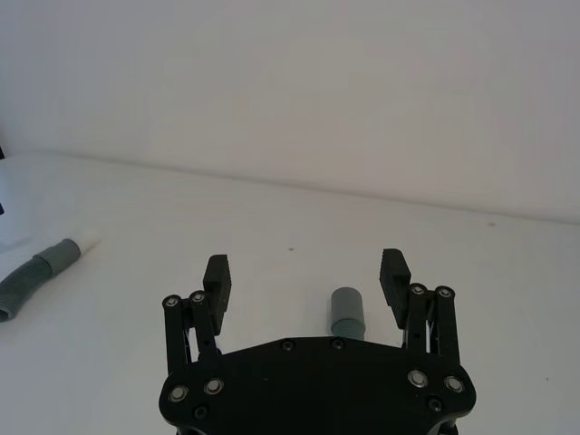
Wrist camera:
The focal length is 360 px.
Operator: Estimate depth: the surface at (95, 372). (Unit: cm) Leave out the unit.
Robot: 26.6
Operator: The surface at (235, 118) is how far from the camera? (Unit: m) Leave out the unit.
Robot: 0.519
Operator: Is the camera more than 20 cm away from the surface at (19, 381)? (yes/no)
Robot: Yes.
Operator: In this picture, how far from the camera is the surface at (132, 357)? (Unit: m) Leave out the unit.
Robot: 0.277
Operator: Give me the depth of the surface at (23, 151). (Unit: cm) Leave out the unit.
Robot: 66.4
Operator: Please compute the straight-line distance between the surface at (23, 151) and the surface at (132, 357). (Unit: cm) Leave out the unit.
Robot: 59.2
